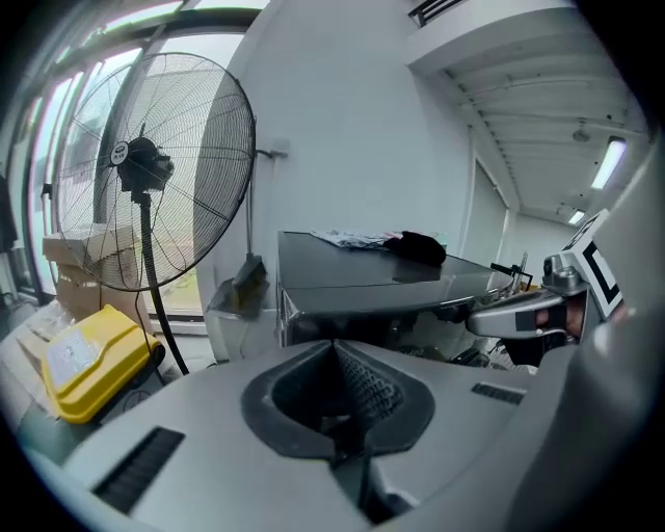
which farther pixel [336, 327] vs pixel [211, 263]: pixel [211, 263]
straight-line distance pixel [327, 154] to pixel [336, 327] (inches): 35.1
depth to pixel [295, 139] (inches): 25.8
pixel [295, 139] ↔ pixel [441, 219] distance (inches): 56.9
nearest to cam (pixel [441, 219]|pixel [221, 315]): pixel [221, 315]
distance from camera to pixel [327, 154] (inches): 29.2
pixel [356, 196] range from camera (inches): 34.8
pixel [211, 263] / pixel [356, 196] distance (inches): 33.7
